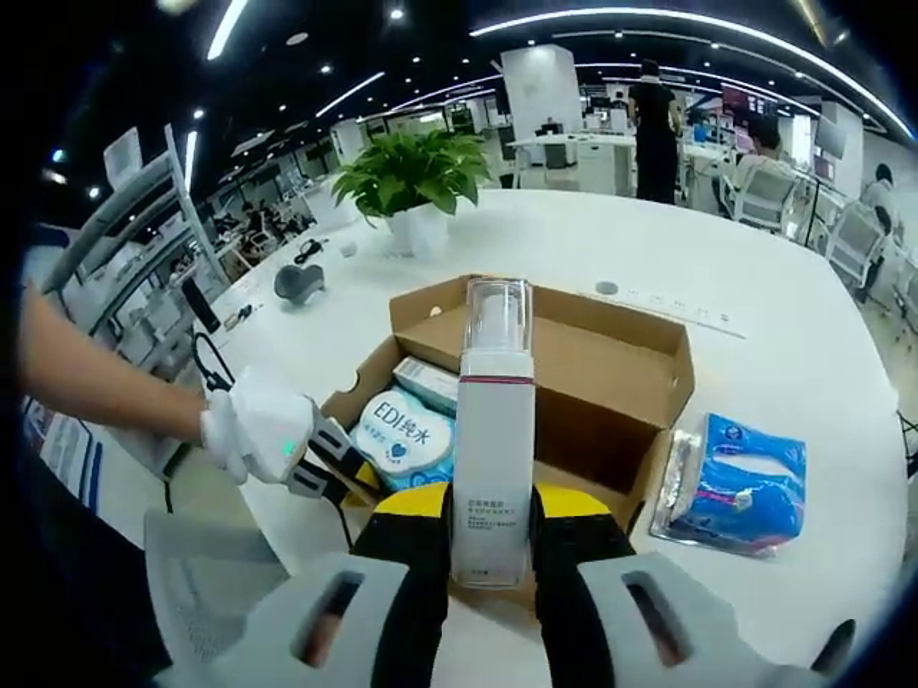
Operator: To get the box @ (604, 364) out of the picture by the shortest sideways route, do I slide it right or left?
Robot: Right.
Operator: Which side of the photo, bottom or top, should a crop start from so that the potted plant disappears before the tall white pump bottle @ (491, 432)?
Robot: Top.
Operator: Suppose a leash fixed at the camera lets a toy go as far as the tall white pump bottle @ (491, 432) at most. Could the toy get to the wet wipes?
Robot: No.
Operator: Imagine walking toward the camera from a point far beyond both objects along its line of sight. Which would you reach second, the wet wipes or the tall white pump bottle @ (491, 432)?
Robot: The tall white pump bottle.
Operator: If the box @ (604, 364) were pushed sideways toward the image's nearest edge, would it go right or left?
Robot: Right.
